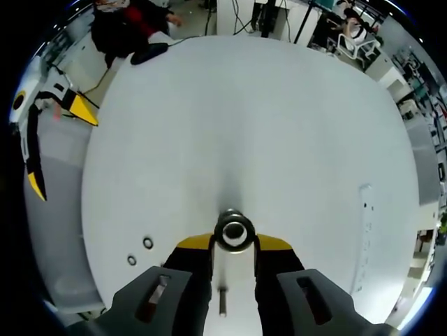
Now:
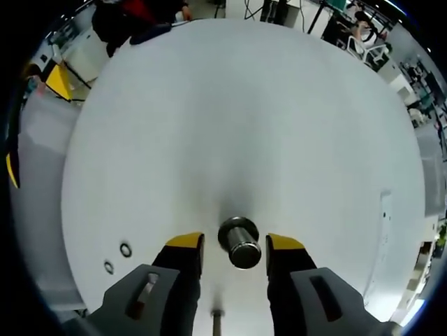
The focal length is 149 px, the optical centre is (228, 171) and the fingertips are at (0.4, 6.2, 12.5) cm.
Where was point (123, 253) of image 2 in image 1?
[146, 246]
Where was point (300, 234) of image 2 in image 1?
[285, 227]
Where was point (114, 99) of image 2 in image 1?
[122, 117]
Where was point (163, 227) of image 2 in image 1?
[177, 223]
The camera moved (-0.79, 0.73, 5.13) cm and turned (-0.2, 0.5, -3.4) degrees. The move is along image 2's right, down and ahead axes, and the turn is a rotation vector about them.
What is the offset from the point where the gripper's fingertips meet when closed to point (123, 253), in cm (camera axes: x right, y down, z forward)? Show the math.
Match in image 1: (146, 246)
Lens distortion: too large to triangulate
Depth ≈ 12.5 cm
Right of the camera ≈ -12.6 cm
Down from the camera ≈ 9.8 cm
Offset = (right, down, depth) − fingertips = (-12.6, 9.8, 12.5) − (0.4, 6.2, 12.5) = (-13.0, 3.6, 0.0) cm
Between the fingers? no
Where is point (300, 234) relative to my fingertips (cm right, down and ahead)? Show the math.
Match in image 1: (285, 227)
Lens distortion: too large to triangulate
Depth ≈ 13.8 cm
Right of the camera ≈ 7.8 cm
Down from the camera ≈ 6.9 cm
Offset = (right, down, depth) − fingertips = (7.8, 6.9, 13.8) − (0.4, 6.2, 12.5) = (7.4, 0.7, 1.3) cm
Between the fingers? no
